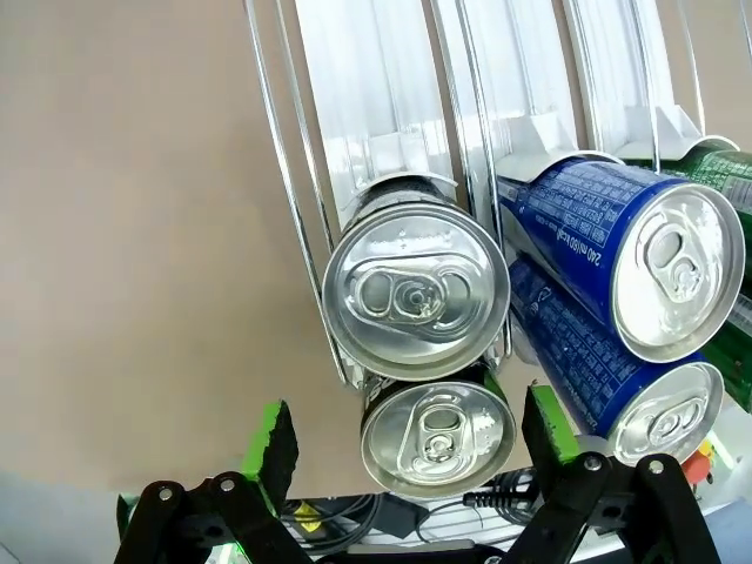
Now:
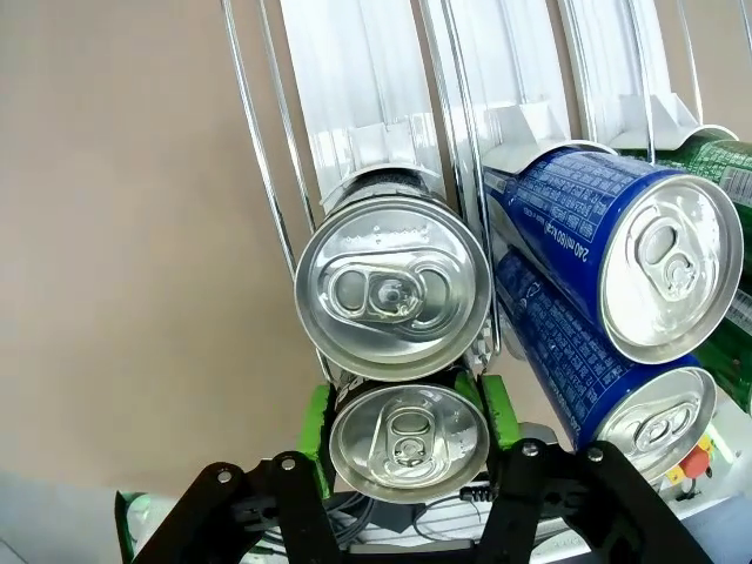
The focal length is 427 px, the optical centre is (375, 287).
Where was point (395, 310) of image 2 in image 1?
[418, 312]
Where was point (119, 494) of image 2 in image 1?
[121, 497]
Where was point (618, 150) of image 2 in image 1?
[624, 160]
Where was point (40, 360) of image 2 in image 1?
[48, 362]
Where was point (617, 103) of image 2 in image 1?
[622, 115]
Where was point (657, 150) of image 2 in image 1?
[662, 160]
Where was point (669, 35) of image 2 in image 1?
[672, 48]
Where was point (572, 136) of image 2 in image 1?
[580, 147]
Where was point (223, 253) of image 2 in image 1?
[237, 257]
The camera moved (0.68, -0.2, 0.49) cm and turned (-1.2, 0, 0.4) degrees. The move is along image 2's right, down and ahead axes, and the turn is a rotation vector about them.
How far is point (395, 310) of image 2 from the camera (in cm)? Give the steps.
Same point in image 1: (418, 312)
Lens distortion: small
With the camera's turn undone = (418, 312) rotated by (1.2, 0, -0.4) degrees = (418, 303)
Disparity in x = 418 - 395 = 23 px
Pixels from centre = 418 - 375 = 43 px
Depth = (focal length * move right - pixels from centre * move ahead) / disparity = (427 * 0.68 - 43 * 0.49) / 23 = (290.36 - 21.07) / 23 = 269.29 / 23 = 11.7 cm
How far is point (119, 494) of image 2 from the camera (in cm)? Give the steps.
Same point in image 1: (121, 497)
Lens distortion: too large to triangulate
Estimated depth: about 53.2 cm
